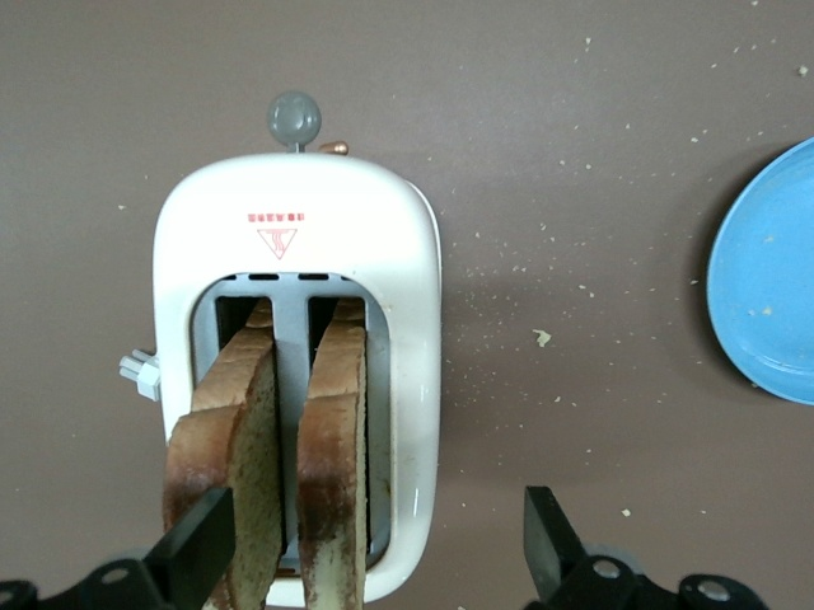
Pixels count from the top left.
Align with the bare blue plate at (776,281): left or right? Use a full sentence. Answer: The bare blue plate at (776,281) is positioned to the gripper's right.
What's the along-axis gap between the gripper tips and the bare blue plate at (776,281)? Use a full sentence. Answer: The remaining forward travel before the fingers are even with the bare blue plate at (776,281) is 8 inches.
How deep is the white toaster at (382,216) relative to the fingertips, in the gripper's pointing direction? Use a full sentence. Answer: The gripper's remaining advance to be level with the white toaster at (382,216) is 2 inches.
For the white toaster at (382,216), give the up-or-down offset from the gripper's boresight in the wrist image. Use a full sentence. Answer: To bring the jaws onto the white toaster at (382,216) vertically in the wrist view, the gripper should travel 4 inches up.
